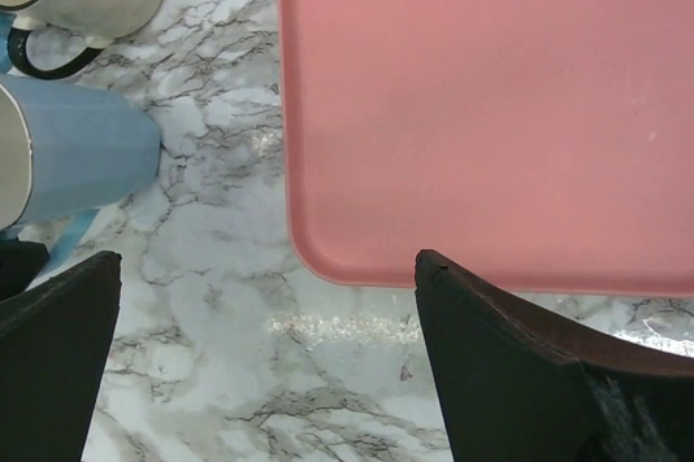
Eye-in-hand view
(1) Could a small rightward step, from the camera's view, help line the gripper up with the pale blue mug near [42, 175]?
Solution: No.
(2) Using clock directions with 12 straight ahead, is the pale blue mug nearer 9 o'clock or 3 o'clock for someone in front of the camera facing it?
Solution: 3 o'clock.
